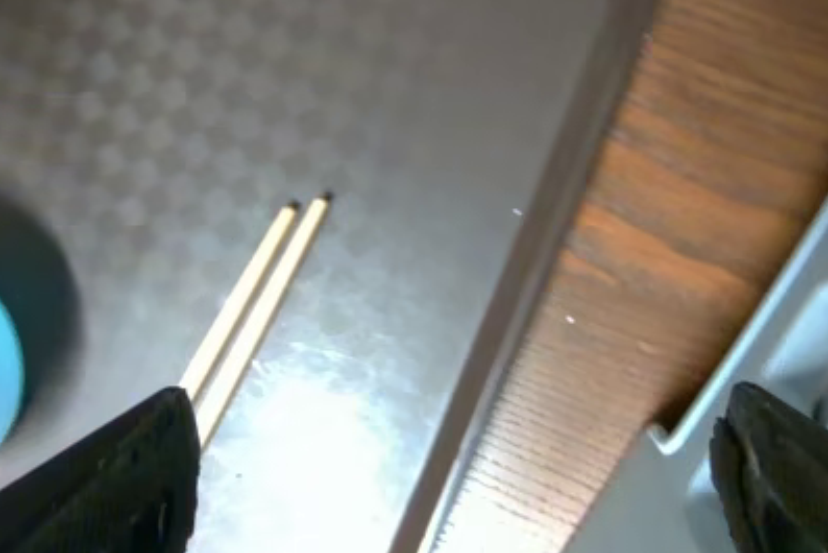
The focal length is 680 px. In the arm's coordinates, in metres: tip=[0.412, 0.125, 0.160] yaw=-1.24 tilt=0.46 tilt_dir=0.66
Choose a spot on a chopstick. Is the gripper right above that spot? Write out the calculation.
Chopstick: at (228, 378)
Where the gripper would land: (517, 292)
Offset right in the picture ≈ -0.119 m
Offset up in the picture ≈ -0.039 m
Picture right, in the arm's axes = (cos(yaw), sin(yaw)) = (cos(-1.24), sin(-1.24)) = (0.325, -0.946)
Picture up, in the arm's axes = (-sin(yaw), cos(yaw)) = (0.946, 0.325)
Move = offset right · picture right + offset up · picture up = -0.119 · (0.325, -0.946) + (-0.039) · (0.946, 0.325) = (-0.076, 0.100) m
Target = tip + move = (0.412, 0.125) + (-0.076, 0.100) = (0.336, 0.225) m
Distance to move = √((-0.076)² + 0.100²) = 0.126 m
Lined up (within 0.02 m)? 0.126 ≥ 0.02, so no
